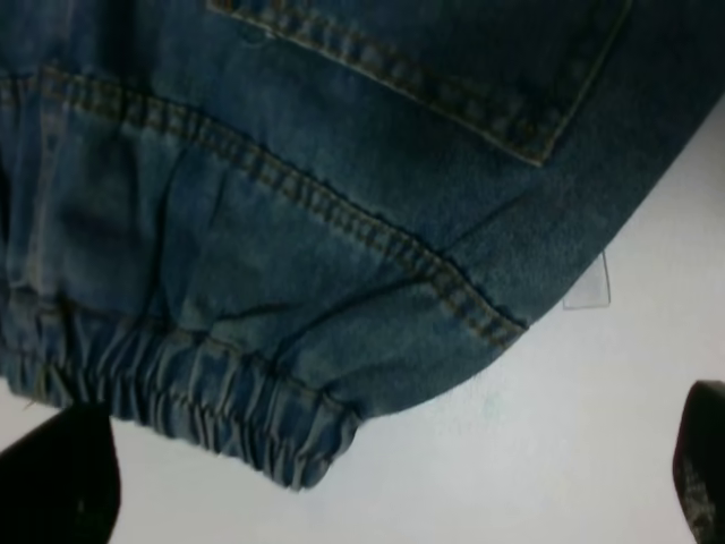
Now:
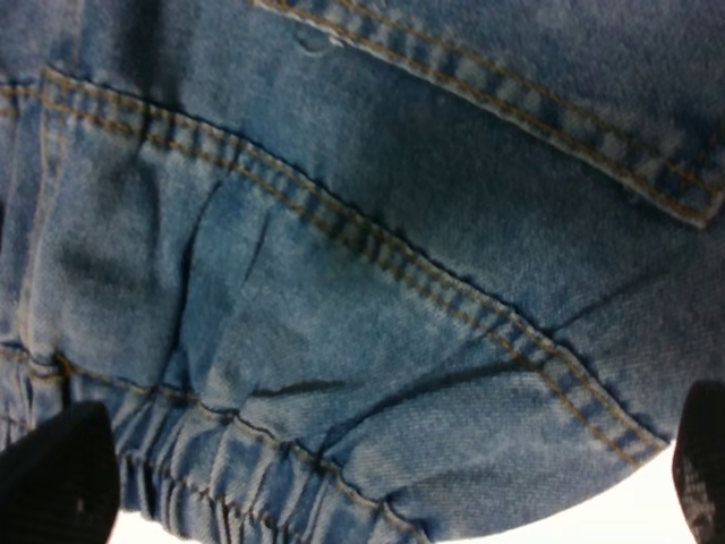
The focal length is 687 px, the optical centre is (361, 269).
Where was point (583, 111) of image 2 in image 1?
[454, 84]
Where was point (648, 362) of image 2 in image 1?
[503, 266]
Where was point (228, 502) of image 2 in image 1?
[203, 405]
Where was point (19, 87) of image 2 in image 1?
[19, 80]
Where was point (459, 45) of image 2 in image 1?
[363, 36]
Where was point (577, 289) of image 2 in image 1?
[458, 219]
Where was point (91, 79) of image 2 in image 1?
[80, 72]
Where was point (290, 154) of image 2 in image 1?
[239, 125]
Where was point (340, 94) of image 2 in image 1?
[275, 76]
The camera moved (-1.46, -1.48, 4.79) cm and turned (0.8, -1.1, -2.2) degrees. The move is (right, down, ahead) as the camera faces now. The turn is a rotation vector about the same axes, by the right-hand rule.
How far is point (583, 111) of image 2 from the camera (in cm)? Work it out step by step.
In image 1: (454, 84)
Lens distortion: small
With the camera's turn undone = (454, 84) rotated by (-0.8, 1.1, 2.2) degrees = (474, 98)
Shift in x = 474 - 583 = -109 px
Pixels from centre = 474 - 361 = 113 px
Depth = (focal length * move right - pixels from centre * move ahead) / shift = (687 * (-1.46) - 113 * 4.79) / (-109) = (-1003.02 - 541.27) / (-109) = -1544.29 / (-109) = 14.2 cm
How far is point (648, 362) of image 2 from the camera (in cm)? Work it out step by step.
In image 1: (503, 266)
Lens distortion: small
With the camera's turn undone = (503, 266) rotated by (-0.8, 1.1, 2.2) degrees = (517, 281)
Shift in x = 517 - 648 = -131 px
Pixels from centre = 517 - 361 = 156 px
Depth = (focal length * move right - pixels from centre * move ahead) / shift = (687 * (-1.46) - 156 * 4.79) / (-131) = (-1003.02 - 747.24) / (-131) = -1750.26 / (-131) = 13.4 cm
